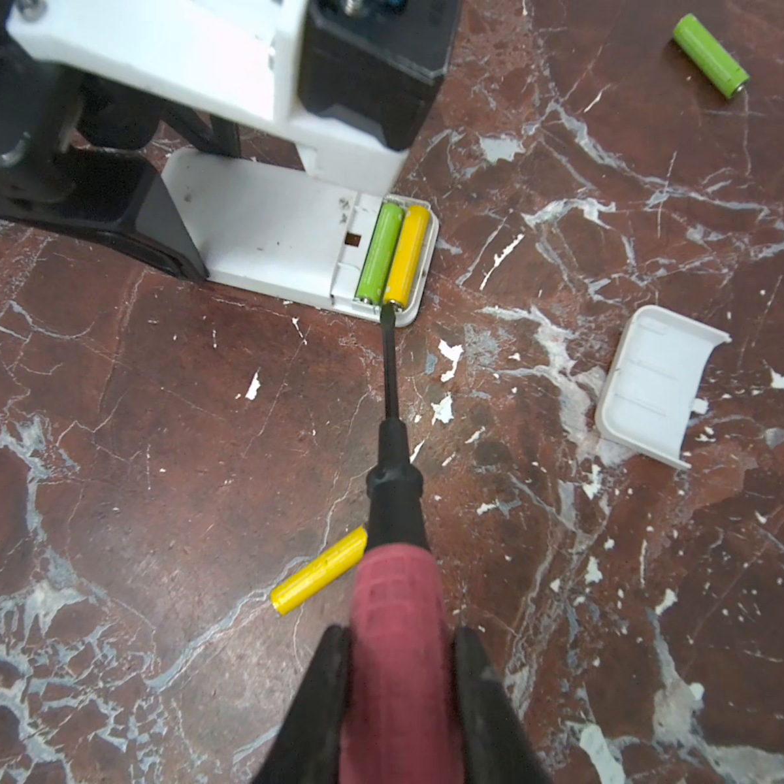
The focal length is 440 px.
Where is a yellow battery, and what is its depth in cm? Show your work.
Position in the image: (417, 219)
Edges: (395, 304), (420, 206)
Apparent size = √((420 − 395)² + (304 − 206)²) = 101 px
Physical size ≈ 4.2 cm
Distance from the camera = focal length × physical size / apparent size = 440 × 4.2 / 101 = 18.3 cm
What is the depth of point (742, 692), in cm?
16.1
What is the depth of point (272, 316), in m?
0.201
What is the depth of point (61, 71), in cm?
10.0
